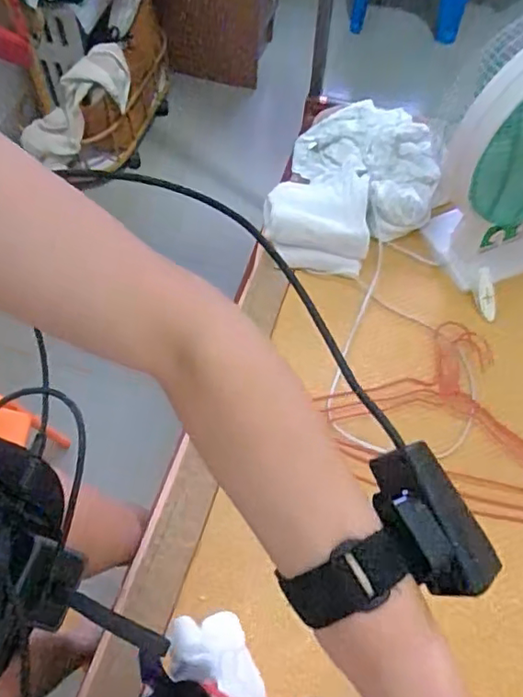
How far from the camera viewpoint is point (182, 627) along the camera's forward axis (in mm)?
455

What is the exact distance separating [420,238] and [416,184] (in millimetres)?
105

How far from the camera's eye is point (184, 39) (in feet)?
6.30

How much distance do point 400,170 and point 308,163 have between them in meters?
0.17

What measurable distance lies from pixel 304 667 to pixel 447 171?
75.3 cm

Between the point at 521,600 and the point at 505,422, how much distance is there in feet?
0.77

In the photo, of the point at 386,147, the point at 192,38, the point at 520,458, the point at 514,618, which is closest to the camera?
the point at 514,618

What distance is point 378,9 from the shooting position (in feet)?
7.82

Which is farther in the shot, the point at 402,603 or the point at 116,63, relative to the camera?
the point at 116,63

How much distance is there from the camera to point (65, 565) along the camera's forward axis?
40.8 cm

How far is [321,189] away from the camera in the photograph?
3.195ft

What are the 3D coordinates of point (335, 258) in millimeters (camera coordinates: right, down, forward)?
(122, -152, 953)

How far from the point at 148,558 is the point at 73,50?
125.4cm

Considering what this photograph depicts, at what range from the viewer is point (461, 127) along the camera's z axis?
0.84 metres

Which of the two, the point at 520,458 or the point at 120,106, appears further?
the point at 120,106

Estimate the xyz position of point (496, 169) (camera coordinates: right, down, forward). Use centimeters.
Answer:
(32.5, -25.1, 80.4)

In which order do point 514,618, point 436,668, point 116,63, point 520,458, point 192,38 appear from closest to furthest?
point 436,668 → point 514,618 → point 520,458 → point 116,63 → point 192,38

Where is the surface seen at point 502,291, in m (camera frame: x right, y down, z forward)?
(0.384, -0.094, 0.939)

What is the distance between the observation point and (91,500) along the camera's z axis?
751mm

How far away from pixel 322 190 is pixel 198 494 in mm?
537

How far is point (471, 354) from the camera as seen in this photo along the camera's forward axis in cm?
88.6

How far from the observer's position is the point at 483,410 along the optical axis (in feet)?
2.81

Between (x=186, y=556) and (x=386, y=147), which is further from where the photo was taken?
(x=386, y=147)
